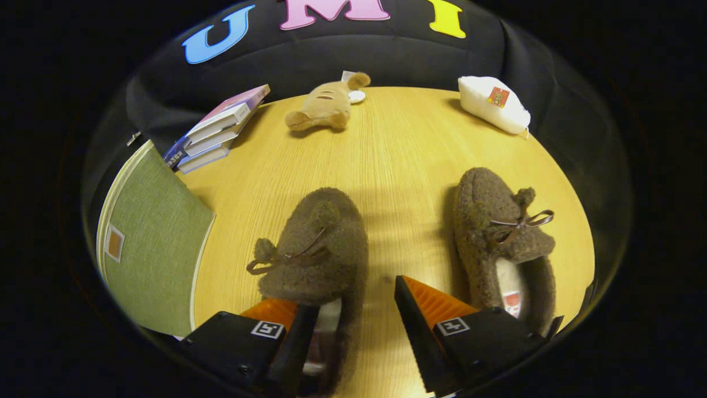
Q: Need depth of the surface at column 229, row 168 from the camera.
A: Maybe 32.6 centimetres.
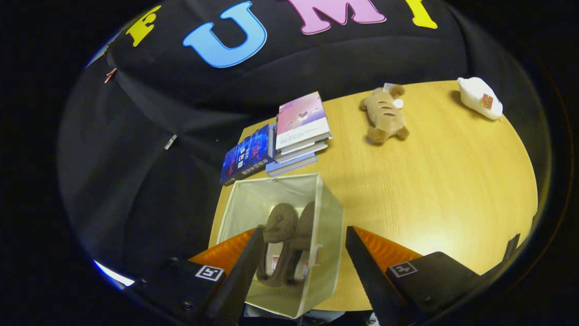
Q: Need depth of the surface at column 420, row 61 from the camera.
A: Maybe 43.8 centimetres.
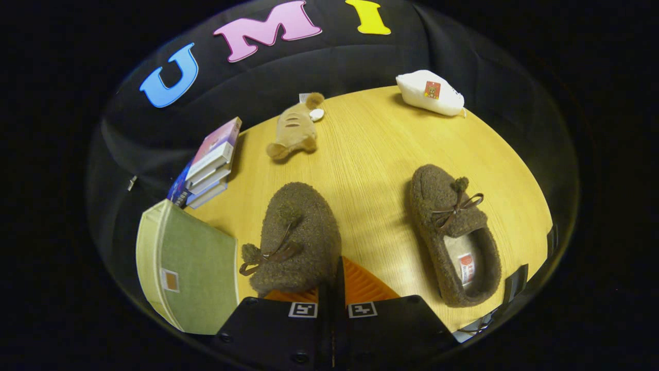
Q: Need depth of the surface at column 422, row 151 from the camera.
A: Maybe 29.6 centimetres.
